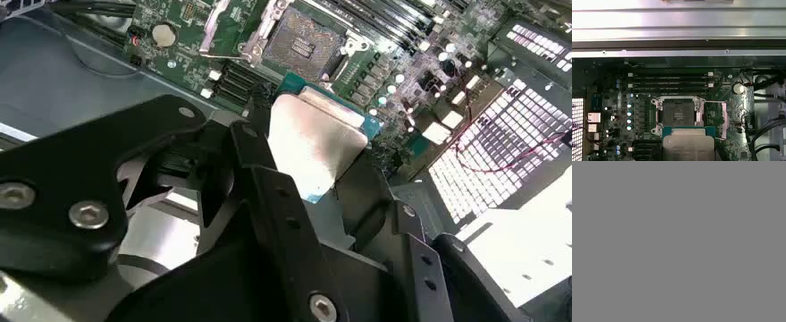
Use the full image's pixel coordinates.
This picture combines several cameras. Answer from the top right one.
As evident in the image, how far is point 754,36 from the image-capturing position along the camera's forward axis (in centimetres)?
37.4

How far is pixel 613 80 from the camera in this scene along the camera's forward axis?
1.159 feet

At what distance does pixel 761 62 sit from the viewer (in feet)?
0.997

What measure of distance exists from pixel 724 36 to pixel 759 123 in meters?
0.187

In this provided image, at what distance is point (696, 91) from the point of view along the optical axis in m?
0.348

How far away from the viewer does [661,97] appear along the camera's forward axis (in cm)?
34.8

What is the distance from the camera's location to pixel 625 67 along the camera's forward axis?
1.149 feet

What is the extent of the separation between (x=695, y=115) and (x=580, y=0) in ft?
1.102

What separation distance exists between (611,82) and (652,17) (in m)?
0.155

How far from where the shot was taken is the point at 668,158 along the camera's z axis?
0.151 m

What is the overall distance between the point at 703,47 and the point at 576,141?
0.822 feet

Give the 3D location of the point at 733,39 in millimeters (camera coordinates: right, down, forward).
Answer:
(60, -44, 203)

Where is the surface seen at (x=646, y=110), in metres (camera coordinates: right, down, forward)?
(-0.062, 0.057, 0.347)

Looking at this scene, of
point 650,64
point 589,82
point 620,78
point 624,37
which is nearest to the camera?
point 589,82

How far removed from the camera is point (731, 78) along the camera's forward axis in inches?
13.79

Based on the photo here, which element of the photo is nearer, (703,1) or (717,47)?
(717,47)

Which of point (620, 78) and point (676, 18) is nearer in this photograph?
point (620, 78)

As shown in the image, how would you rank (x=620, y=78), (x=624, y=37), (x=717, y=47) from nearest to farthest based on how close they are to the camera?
(x=717, y=47), (x=620, y=78), (x=624, y=37)

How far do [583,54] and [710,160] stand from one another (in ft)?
0.569

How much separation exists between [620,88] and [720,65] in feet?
0.633

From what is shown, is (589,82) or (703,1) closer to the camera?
(589,82)

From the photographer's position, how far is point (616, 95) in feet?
1.150

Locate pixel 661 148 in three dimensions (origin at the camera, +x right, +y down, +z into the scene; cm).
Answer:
(-1.5, 5.6, 14.9)
